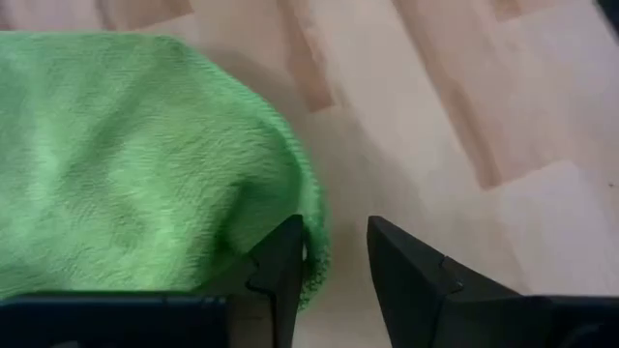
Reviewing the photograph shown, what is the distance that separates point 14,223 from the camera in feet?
0.328

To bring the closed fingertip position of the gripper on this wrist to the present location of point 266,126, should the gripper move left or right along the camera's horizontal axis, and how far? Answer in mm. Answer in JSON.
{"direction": "left", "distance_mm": 26}

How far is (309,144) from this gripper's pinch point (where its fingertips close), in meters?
0.032

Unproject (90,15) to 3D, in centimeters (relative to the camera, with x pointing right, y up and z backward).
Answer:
(-8.3, 6.0, -11.7)

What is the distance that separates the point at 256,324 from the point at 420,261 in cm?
4.4

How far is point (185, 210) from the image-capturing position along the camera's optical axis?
101 mm

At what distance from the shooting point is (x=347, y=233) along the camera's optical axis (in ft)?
0.350

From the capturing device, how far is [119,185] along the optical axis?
10.5cm

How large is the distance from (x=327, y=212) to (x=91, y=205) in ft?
0.258

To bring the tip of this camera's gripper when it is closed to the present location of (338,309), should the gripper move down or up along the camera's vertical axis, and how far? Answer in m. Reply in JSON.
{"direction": "down", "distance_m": 0.025}

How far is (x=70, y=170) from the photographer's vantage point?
10.4 cm

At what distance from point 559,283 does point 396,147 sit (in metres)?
0.071

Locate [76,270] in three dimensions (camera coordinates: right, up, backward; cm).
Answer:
(-7.5, -3.0, -9.9)

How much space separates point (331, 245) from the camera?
0.349 ft

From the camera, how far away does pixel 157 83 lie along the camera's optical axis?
110 mm

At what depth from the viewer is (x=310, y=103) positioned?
4.42 inches

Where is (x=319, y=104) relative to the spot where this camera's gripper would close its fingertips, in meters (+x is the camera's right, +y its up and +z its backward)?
(-0.007, 0.045, -0.003)

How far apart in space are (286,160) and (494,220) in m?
0.074

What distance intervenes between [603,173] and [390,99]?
81 mm

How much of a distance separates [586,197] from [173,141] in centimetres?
14.6

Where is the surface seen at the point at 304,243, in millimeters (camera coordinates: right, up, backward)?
(-3, -21, -101)

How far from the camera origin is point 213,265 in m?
0.102
